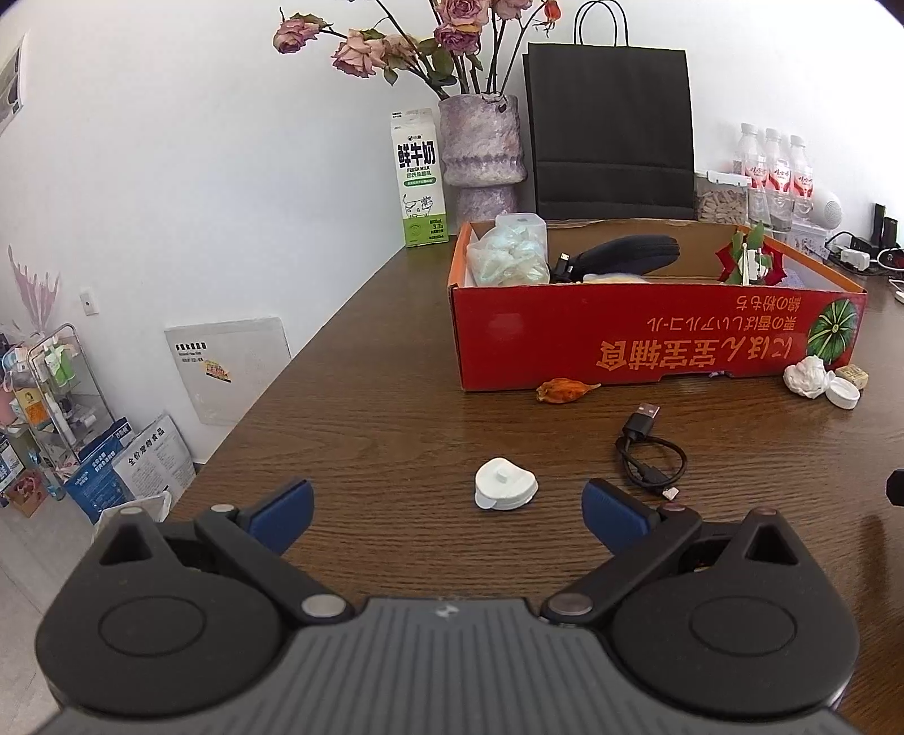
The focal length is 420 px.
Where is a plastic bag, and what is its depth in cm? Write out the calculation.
Position in the image: (509, 256)
Endpoints: (467, 258), (545, 253)
Apparent size = sqrt((545 - 467)^2 + (258 - 253)^2) = 78 px
Real size ≈ 5.8 cm
Depth = focal length * real size / apparent size = 420 * 5.8 / 78 = 31.2 cm
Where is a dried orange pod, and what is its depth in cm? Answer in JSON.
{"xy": [560, 389], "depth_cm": 25.1}
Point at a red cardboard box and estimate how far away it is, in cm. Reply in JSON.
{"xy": [682, 323], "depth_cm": 23.2}
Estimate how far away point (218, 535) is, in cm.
7.7
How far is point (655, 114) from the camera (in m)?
0.494
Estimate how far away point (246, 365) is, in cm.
101.2
